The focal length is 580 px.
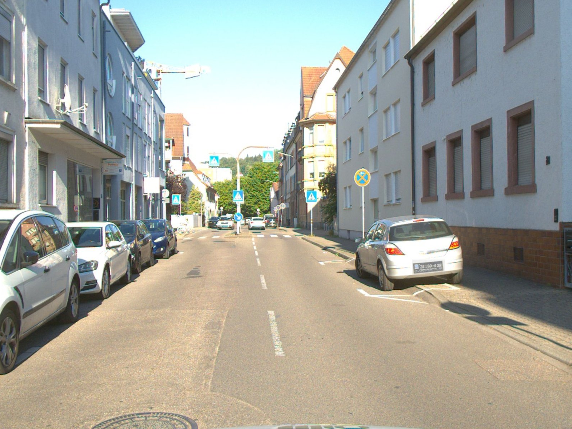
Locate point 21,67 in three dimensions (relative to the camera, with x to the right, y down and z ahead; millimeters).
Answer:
(-7764, -4113, 17001)

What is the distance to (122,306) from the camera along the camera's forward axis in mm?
10355

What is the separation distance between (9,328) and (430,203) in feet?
50.5

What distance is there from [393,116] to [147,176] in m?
20.2

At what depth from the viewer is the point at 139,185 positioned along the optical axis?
3725 centimetres

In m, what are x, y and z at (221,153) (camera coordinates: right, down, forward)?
(-5.31, -4.73, 47.38)

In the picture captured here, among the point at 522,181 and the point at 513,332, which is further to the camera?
the point at 522,181

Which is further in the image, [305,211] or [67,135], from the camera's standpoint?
[305,211]

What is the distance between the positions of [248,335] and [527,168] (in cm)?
838

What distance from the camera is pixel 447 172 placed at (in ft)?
57.2

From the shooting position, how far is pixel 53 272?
749 cm

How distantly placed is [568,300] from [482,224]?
523 cm

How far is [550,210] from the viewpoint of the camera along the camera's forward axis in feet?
37.8

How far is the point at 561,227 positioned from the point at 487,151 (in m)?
4.24

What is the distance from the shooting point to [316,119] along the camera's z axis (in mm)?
58497

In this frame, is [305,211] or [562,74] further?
[305,211]

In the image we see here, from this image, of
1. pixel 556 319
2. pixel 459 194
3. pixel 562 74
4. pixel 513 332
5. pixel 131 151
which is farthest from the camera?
pixel 131 151

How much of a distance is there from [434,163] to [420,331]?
12161 millimetres

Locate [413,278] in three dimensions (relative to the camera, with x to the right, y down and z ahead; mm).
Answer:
(2972, 1425, 13418)

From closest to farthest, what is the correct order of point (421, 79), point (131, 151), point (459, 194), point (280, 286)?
point (280, 286) → point (459, 194) → point (421, 79) → point (131, 151)

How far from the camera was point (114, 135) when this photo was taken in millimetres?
30164

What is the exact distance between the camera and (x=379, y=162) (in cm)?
2686

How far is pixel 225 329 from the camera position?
7988 mm
